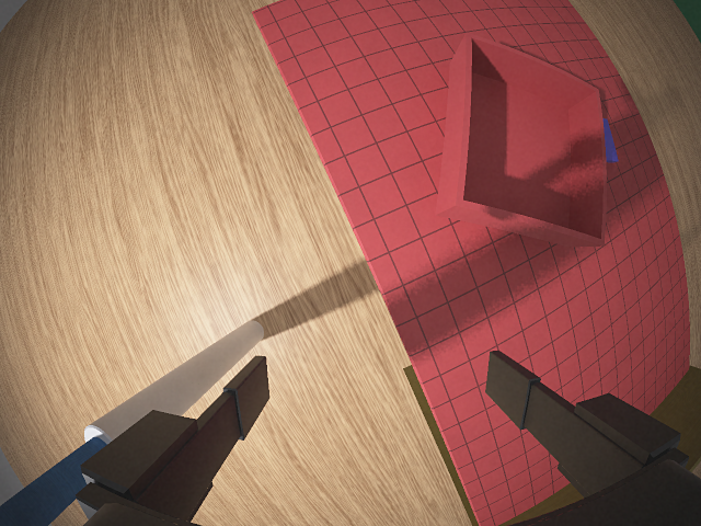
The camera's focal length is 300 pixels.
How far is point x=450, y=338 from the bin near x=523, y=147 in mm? 230 millimetres
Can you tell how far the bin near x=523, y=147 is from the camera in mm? 291 millimetres
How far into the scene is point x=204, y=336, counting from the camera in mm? 1105 millimetres
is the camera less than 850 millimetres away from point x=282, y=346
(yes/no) no
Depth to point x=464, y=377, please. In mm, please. 301 millimetres
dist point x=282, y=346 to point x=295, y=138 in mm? 797 millimetres
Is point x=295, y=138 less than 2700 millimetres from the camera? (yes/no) yes
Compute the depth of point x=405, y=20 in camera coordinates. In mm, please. 289 millimetres
